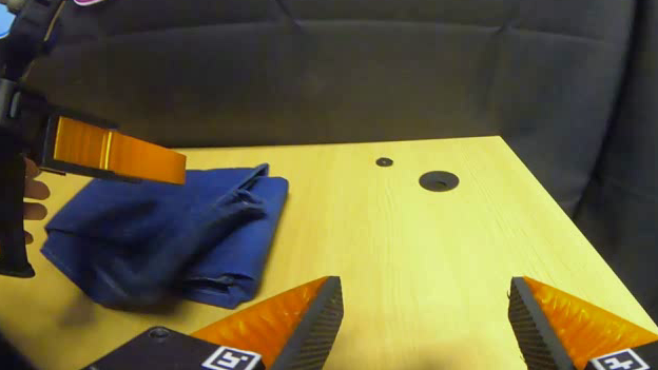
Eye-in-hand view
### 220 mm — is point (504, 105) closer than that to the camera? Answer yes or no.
no

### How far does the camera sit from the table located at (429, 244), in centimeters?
34.0 cm

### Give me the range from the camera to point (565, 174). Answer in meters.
0.532 m

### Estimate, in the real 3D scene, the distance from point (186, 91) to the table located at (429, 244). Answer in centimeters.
44.5 cm

